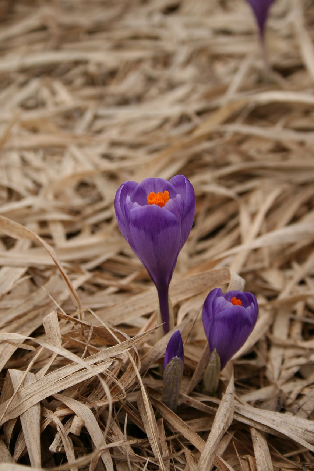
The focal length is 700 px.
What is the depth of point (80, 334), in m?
0.375
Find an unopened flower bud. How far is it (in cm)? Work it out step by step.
Pixel: (173, 371)
Endpoints: (169, 408), (177, 330)
Span in pixels = √((177 − 169)² + (408 − 330)²) = 78 px
True span ≈ 3.8 cm
Distance from the camera = focal length × true span ÷ span in pixels = 700 × 3.8 ÷ 78 = 34.1 cm
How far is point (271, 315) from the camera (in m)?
0.436
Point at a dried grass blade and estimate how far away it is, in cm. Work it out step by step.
Pixel: (29, 418)
Endpoints: (20, 371), (38, 467)
Span in pixels = √((38 − 20)² + (467 − 371)²) = 98 px
True span ≈ 4.7 cm
Distance from the camera = focal length × true span ÷ span in pixels = 700 × 4.7 ÷ 98 = 33.6 cm
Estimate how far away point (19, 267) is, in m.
0.434
